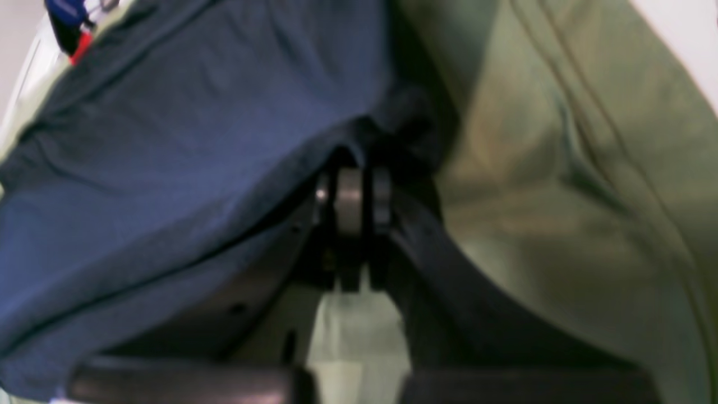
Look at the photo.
The z-distance from the camera to the spot at pixel [670, 361] is 125 millimeters.
The z-distance from the camera to the spot at pixel [599, 93] is 161 millimeters.
The spot at pixel [577, 267] is at a depth of 145 millimeters.
Of the spot at pixel [627, 164] and the spot at pixel [677, 328], the one in front from the camera's view is the spot at pixel [677, 328].
Looking through the camera, the spot at pixel [563, 306] is about 144 millimeters away.
distance from the spot at pixel [627, 164] to the spot at pixel [682, 229] is roughly 36 millimeters
From the lens, the spot at pixel [682, 229] is about 134 millimeters away.
